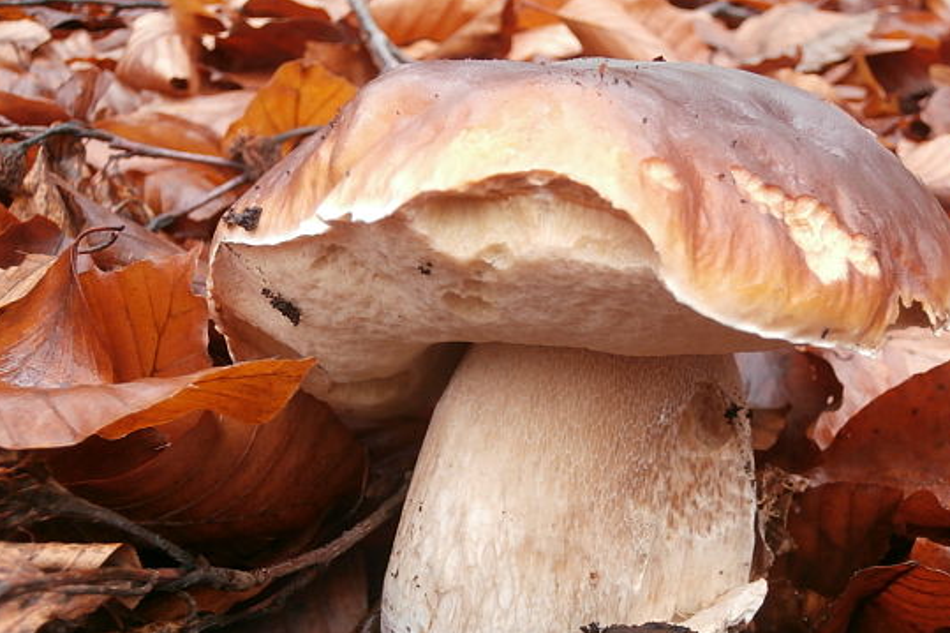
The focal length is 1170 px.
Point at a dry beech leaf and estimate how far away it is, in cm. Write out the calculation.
Position in the image: (222, 478)
Edges: (60, 482), (363, 471)
Span in the image = sqrt((363 - 60)**2 + (482 - 471)**2) = 303 px
Actual span ~ 5.6 cm
Depth = focal length * actual span / span in the image = 1170 * 5.6 / 303 = 21.6 cm
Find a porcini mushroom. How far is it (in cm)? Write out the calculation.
Position in the image: (571, 325)
Edges: (386, 579), (846, 119)
Span in the image = sqrt((846 - 386)**2 + (579 - 119)**2) = 651 px
Actual span ~ 10.2 cm
Depth = focal length * actual span / span in the image = 1170 * 10.2 / 651 = 18.3 cm
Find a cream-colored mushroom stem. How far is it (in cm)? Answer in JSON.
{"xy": [563, 513], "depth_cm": 20.5}
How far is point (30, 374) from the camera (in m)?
0.196
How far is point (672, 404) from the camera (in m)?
0.216
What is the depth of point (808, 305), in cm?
16.5
